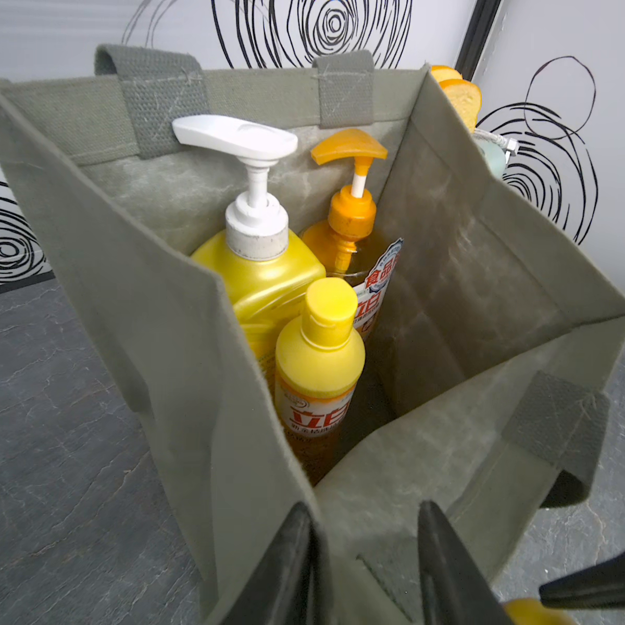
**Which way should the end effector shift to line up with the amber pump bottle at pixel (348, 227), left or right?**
left

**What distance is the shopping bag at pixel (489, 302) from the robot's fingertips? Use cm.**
18

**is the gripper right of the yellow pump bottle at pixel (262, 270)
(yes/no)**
Yes.

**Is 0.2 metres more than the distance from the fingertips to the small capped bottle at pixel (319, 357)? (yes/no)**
Yes.

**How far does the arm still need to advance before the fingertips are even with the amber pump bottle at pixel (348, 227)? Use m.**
0.20

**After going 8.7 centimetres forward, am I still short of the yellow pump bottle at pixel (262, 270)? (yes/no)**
Yes.

